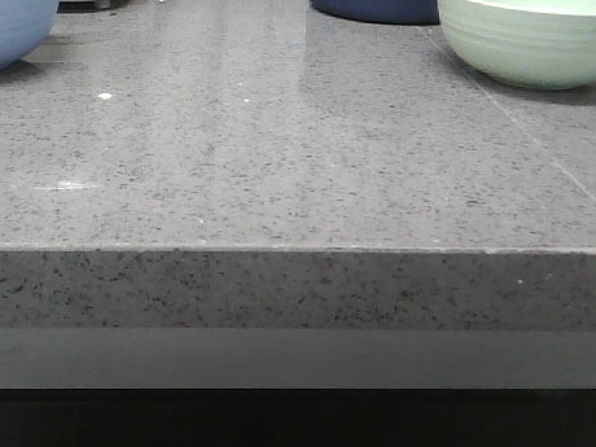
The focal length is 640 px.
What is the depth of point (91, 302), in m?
0.253
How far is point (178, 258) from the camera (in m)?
0.245
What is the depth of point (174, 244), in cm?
24.5
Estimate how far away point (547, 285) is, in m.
0.249
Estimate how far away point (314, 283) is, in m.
0.249
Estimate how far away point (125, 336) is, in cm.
28.4
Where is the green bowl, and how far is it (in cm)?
(530, 29), 35.5 cm
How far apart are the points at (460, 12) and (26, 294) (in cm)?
29.0
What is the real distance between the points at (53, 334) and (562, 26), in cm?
30.6
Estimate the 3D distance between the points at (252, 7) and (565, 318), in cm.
65.3
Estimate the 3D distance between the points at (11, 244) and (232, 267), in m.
0.086
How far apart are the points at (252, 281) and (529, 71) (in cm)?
22.8
